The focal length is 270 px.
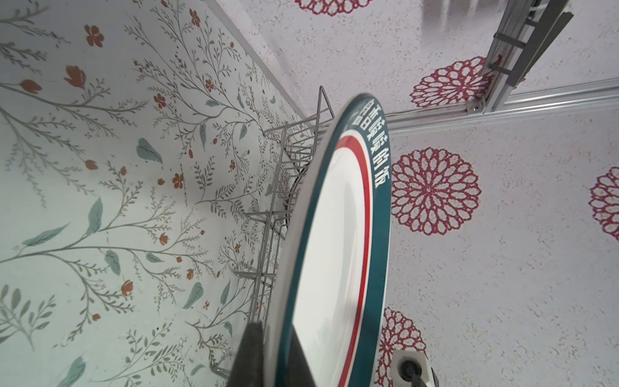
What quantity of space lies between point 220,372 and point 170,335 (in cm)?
10.4

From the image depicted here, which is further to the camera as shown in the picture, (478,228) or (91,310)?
(478,228)

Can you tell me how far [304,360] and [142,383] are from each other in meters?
0.254

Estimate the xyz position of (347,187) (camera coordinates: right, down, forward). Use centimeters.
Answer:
(2.3, -0.4, 18.5)

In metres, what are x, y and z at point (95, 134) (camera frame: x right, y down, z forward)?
(-0.177, -0.045, 0.197)

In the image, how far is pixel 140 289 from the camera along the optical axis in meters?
0.234

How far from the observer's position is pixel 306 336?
6.32 inches

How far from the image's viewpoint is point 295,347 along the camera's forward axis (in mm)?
78

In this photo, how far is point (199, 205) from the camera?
12.26 inches

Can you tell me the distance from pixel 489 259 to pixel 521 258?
2.14 inches

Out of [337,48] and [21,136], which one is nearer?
[21,136]

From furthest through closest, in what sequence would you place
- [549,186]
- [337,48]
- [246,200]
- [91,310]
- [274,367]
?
[549,186] → [337,48] → [246,200] → [91,310] → [274,367]

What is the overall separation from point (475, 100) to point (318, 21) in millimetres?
455

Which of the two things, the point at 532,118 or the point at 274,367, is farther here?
the point at 532,118

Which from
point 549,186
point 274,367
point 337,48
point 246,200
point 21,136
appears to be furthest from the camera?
point 549,186

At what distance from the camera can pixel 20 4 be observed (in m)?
0.151

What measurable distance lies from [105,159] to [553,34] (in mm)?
562

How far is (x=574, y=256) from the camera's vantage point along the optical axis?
2.074 feet

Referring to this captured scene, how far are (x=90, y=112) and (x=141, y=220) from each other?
9.8 centimetres

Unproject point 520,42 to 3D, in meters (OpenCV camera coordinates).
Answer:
(0.233, -0.160, 0.338)

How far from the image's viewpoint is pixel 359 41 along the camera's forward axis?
50.2 cm

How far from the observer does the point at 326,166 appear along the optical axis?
0.090m

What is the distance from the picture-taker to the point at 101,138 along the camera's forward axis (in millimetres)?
201
